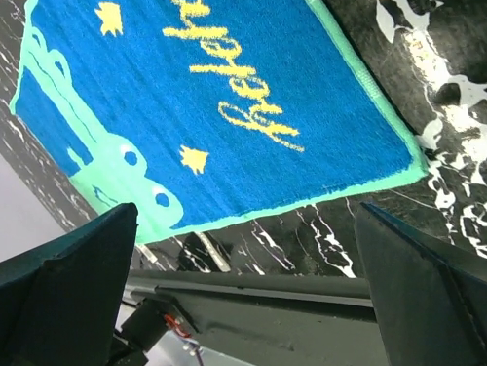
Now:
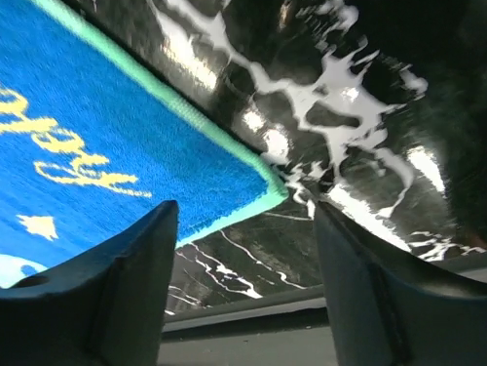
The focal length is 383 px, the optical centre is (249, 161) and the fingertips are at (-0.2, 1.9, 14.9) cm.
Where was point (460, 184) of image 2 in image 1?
out of view
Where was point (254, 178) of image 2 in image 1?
[402, 153]
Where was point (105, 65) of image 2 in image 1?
[318, 33]
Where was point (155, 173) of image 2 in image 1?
[316, 131]
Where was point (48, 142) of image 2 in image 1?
[240, 86]
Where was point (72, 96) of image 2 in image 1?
[279, 52]
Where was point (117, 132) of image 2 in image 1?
[301, 88]
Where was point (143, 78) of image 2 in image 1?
[344, 48]
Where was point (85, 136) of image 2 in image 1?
[273, 87]
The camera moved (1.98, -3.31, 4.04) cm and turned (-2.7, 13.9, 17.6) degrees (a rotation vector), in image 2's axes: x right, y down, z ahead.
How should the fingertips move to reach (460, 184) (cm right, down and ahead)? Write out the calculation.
Match in image 1: out of view, so can't triangulate
Estimated depth ~ 13.0 cm
Right of the camera = (x - centre x) * depth / focal length = (460 - 249) * 13.0 / 383 = 7.2 cm
Down from the camera = (y - centre y) * depth / focal length = (184 - 161) * 13.0 / 383 = 0.8 cm
Offset = (right, down, depth) - fingertips = (7.2, 0.8, 13.0) - (-0.2, 1.9, 14.9) = (7.4, -1.1, -1.9) cm
Between the fingers? no
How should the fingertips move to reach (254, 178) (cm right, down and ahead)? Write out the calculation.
Match in image 1: (402, 153)
Lens distortion: small
Corrected for the turn = (402, 153) rotated by (2.7, -13.9, -17.6) degrees = (292, 106)
Disparity in y = 106 - 178 = -72 px
Pixels from centre = 106 - 161 = -55 px
Depth = (focal length * move down - pixels from centre * move ahead) / disparity = (383 * (-3.31) - (-55) * 4.04) / (-72) = (-1267.73 - (-222.2)) / (-72) = -1045.53 / (-72) = 14.5 cm
Right of the camera = (x - centre x) * depth / focal length = (254 - 249) * 14.5 / 383 = 0.2 cm
Down from the camera = (y - centre y) * depth / focal length = (178 - 161) * 14.5 / 383 = 0.6 cm
Offset = (right, down, depth) - fingertips = (0.2, 0.6, 14.5) - (-0.2, 1.9, 14.9) = (0.4, -1.3, -0.4) cm
Between the fingers? maybe
